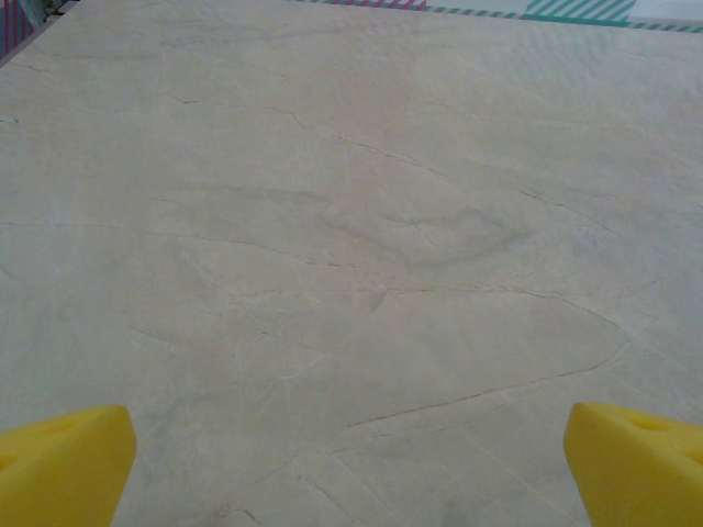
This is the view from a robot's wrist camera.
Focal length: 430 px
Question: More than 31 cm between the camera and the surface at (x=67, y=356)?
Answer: no

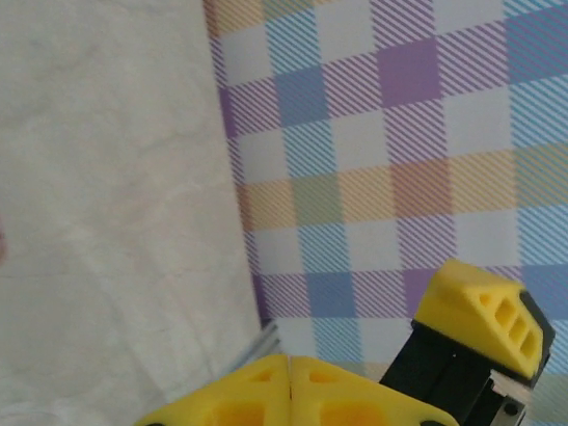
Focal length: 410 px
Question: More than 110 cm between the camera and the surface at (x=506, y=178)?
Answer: no

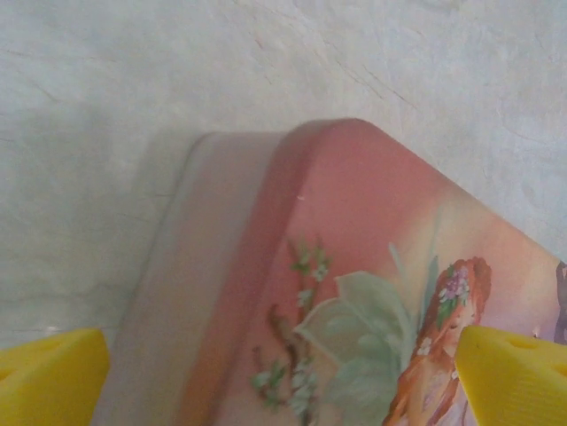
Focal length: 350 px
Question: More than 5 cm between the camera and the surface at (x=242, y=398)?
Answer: yes

